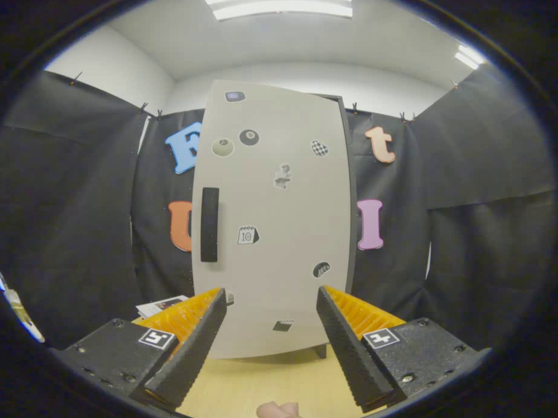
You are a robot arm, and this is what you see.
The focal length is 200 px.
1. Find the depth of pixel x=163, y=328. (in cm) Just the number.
7.3
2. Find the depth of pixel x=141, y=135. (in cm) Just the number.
96.1
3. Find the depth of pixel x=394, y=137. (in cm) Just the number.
106.5
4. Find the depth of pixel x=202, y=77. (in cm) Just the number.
132.3
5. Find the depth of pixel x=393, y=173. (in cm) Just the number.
102.6
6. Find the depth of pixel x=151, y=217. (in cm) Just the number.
93.1
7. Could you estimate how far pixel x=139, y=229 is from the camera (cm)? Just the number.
92.3
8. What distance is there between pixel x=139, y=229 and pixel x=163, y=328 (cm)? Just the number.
112.8
